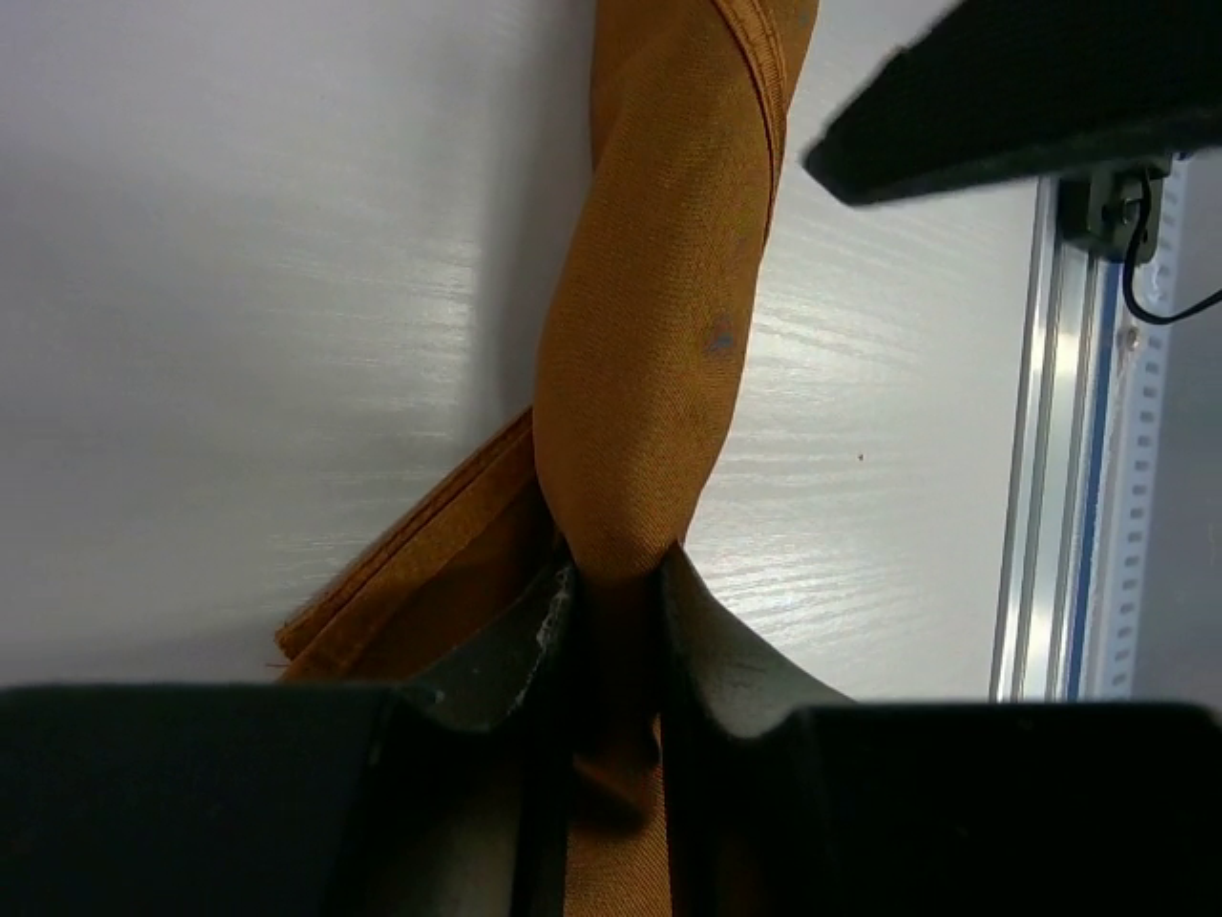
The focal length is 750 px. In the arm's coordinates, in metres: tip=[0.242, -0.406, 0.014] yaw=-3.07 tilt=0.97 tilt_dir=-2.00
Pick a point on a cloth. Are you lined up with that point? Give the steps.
Cloth: at (604, 469)
Where the gripper would land if lowered vertically: (588, 548)
Offset right in the image ≈ -0.012 m, after correcting for the viewing angle (in raw pixels, the point is right of the landing spot)
Offset up in the image ≈ 0.019 m
Image right, in the arm's axes = (cos(yaw), sin(yaw)) = (cos(-3.07), sin(-3.07)) = (-0.997, -0.072)
Image up, in the arm's axes = (-sin(yaw), cos(yaw)) = (0.072, -0.997)
Move = offset right · image right + offset up · image up = -0.012 · (-0.997, -0.072) + 0.019 · (0.072, -0.997) = (0.013, -0.018) m
Target = tip + move = (0.242, -0.406) + (0.013, -0.018) = (0.255, -0.424) m
Distance to move = √(0.013² + (-0.018)²) = 0.022 m
Lined up (within 0.02 m)? 0.022 ≥ 0.02, so no
